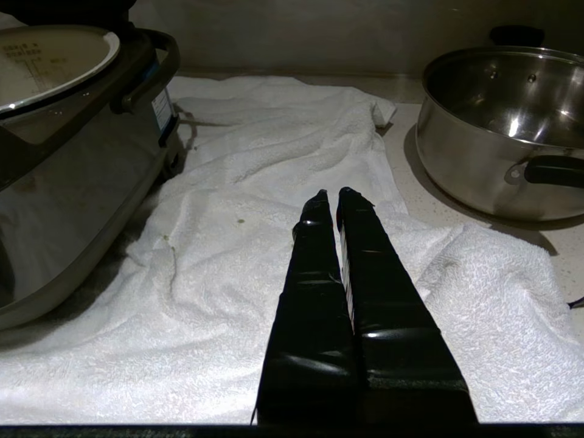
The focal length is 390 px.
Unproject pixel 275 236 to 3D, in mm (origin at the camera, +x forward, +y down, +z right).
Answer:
(416, 18, -16)

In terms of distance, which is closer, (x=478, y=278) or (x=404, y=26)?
(x=478, y=278)

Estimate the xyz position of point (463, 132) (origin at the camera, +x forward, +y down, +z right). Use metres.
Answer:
(0.385, -0.087, 0.173)

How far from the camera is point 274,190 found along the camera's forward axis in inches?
18.72

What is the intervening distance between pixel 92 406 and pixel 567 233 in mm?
491

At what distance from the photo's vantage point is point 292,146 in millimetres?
521

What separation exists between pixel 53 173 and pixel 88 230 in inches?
2.39

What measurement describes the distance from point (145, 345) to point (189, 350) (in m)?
0.041

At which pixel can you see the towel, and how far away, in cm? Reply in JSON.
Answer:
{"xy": [259, 151], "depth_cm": 50.9}

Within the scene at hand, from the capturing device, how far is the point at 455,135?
1.300 ft

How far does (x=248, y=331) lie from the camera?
34.1 cm

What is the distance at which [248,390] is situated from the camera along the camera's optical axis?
1.003 feet

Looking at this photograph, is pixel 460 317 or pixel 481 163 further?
pixel 481 163

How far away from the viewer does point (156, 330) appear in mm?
346

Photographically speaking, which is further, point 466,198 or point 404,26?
point 404,26

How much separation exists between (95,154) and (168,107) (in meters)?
0.151

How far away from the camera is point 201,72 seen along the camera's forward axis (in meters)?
0.684

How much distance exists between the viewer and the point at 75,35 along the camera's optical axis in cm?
45.4
